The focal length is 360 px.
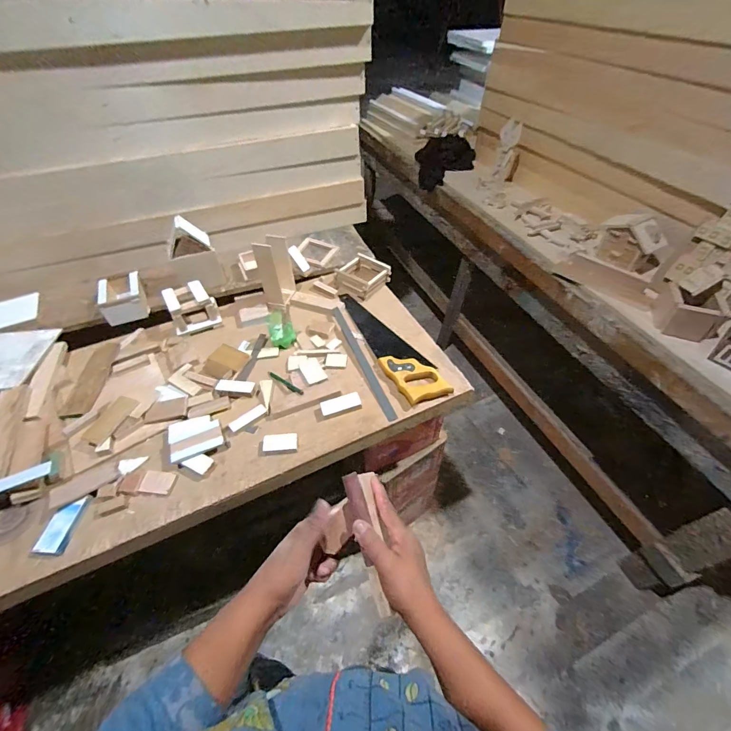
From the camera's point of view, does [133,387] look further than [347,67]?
No

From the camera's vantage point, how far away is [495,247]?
4.537 feet

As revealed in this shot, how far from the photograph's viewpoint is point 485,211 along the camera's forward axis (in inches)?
54.71

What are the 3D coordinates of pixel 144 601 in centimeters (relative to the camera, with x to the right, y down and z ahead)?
(-78.1, 83.6, 126.6)

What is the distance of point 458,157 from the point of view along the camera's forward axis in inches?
63.39

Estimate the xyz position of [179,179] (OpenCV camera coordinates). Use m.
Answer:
(-0.506, -0.507, 0.976)

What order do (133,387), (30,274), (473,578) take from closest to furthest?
1. (133,387)
2. (30,274)
3. (473,578)

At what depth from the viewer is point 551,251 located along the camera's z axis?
115.2 cm

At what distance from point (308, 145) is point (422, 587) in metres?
1.12

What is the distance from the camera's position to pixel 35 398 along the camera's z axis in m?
0.73

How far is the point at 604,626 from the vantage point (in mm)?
1187

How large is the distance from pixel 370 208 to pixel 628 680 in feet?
8.35

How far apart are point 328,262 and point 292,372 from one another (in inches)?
16.36

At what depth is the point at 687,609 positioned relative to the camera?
1.20 meters

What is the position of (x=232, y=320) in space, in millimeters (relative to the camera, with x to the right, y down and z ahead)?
(-342, -116, 918)

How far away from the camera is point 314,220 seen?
1.16 metres

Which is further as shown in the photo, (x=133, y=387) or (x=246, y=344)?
(x=246, y=344)

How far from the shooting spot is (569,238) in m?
1.23

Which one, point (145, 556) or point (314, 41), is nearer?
point (314, 41)

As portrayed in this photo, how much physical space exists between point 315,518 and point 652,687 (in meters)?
1.40

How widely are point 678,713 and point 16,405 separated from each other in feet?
6.09

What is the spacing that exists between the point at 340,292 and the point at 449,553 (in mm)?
1009

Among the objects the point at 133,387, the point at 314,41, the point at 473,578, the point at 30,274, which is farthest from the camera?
the point at 473,578
